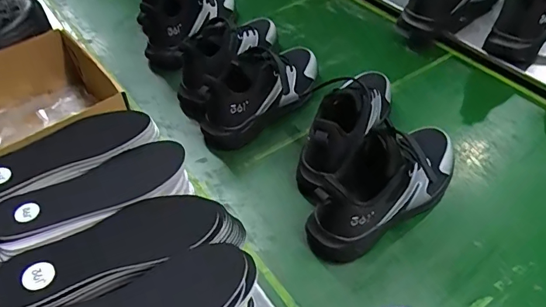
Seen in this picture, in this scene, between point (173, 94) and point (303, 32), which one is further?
point (303, 32)

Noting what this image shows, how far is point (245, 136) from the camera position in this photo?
64.7 cm

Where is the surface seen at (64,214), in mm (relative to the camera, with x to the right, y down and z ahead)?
(-207, 61, 425)

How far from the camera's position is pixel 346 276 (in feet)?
1.633

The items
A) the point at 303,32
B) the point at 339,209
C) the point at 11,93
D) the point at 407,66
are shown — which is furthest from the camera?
the point at 303,32

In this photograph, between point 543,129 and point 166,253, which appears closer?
point 166,253

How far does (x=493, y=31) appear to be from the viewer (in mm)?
727

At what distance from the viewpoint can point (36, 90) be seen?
641mm

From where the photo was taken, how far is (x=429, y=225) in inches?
21.36

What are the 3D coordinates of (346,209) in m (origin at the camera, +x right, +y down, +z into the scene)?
(0.081, 0.062, 0.469)

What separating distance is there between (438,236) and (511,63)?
1.221 ft

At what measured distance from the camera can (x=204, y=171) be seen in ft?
2.051

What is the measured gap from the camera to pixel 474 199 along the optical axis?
56.2 centimetres

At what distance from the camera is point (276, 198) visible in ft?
1.935

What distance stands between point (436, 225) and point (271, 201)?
216 mm

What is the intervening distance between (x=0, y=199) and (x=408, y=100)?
577 mm

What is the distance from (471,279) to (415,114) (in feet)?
0.880

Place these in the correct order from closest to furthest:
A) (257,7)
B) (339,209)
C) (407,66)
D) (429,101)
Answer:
(339,209) → (429,101) → (407,66) → (257,7)

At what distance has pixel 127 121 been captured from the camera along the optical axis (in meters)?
0.512

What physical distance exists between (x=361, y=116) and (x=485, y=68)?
1.123ft

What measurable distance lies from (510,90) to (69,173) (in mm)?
668

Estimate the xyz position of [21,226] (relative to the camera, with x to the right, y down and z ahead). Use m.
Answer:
(-0.249, 0.072, 0.423)
